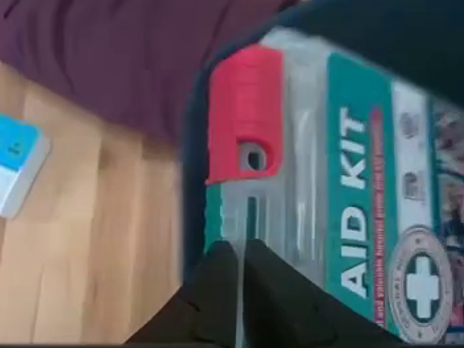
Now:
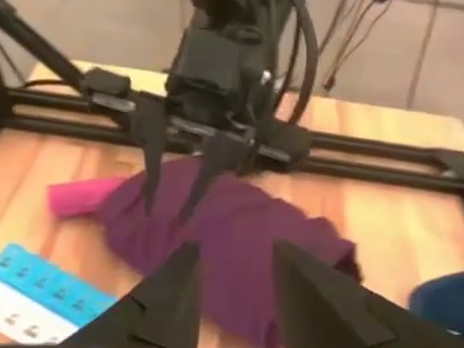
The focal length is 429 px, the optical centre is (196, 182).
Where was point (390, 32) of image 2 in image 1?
out of view
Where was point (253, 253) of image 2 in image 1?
[157, 31]
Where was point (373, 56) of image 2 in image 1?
out of view
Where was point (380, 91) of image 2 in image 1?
out of view
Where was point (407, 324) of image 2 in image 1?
on the gripper
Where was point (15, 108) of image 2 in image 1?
out of view
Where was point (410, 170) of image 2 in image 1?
out of view
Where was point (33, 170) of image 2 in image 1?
out of view
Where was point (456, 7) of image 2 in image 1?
out of view
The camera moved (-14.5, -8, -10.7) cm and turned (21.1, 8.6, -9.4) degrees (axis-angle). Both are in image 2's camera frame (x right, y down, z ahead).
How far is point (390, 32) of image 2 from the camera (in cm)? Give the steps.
In image 1: out of view, so can't triangulate
Depth by eye ≈ 241.4 cm
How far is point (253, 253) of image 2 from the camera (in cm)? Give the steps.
In image 1: (157, 31)
Lens distortion: small
Without the rotation = (157, 31) rotated by (-21.1, -8.6, 9.4) degrees = (106, 184)
Parallax in x = 106 − 253 = -147 px
Pixels from centre = 106 − 196 = -90 px
Depth = (focal length × move right − pixels from centre × move ahead) / parallax = (429 × (-14.5) − (-90) × (-10.7)) / (-147) = (-6220.5 − 963) / (-147) = -7183.5 / (-147) = 48.9 cm
